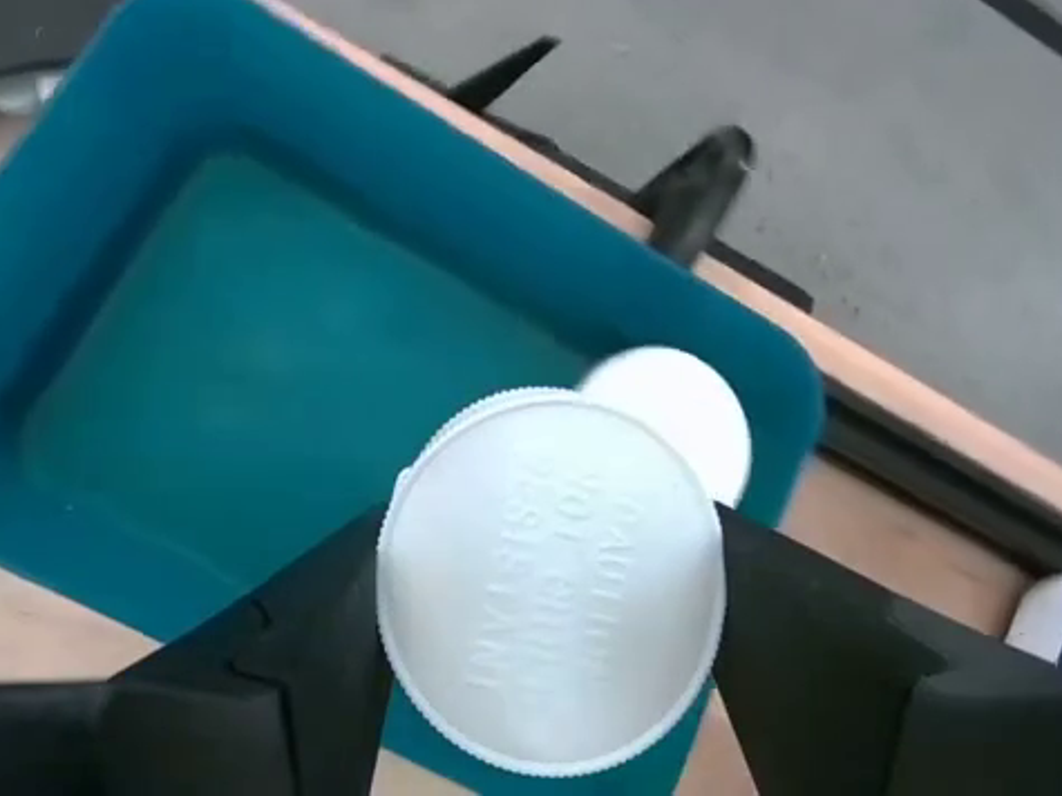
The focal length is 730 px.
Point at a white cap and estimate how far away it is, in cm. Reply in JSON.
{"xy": [649, 381], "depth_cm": 16.2}
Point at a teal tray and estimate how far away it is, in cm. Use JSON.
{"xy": [251, 269], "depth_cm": 21.2}
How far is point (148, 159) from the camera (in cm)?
18.7
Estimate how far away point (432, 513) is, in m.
0.090
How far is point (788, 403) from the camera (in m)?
0.183
